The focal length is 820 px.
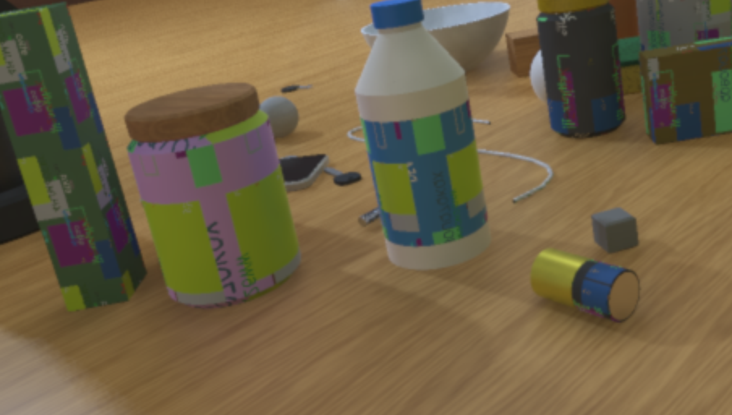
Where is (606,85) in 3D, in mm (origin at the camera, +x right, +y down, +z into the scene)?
(194, -98, 639)

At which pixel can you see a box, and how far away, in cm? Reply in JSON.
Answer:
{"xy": [63, 153], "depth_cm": 50.5}

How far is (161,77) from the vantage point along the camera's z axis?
139.8 centimetres

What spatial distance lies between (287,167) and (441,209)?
27.0 cm

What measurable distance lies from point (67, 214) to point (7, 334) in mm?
81

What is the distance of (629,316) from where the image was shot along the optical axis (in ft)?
1.28

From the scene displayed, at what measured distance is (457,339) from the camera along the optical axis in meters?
0.41

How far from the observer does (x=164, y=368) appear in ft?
1.46

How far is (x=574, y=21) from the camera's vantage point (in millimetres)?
621

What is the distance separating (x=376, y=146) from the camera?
47.5 cm

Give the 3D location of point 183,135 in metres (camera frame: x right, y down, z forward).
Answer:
(-0.099, -0.040, 0.462)

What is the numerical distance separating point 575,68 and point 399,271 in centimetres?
25.1

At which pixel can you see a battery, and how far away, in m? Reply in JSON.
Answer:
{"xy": [585, 284], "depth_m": 0.389}

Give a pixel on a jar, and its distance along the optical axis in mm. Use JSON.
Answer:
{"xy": [212, 193], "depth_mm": 471}

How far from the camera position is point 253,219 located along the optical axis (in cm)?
48.5

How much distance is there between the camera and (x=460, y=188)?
47.6cm
